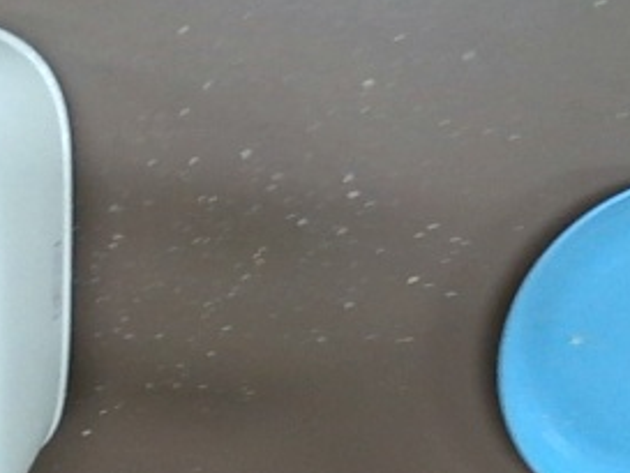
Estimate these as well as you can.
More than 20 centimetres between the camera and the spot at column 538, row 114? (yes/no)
Yes.

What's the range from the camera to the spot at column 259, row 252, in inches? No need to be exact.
19 inches from the camera.

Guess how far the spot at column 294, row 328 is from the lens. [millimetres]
It's about 482 millimetres away.

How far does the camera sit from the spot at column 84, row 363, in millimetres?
Close to 476 millimetres.

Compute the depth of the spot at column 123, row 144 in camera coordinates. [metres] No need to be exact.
About 0.45 metres from the camera.

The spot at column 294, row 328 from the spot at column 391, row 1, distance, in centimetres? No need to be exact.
About 17 centimetres.

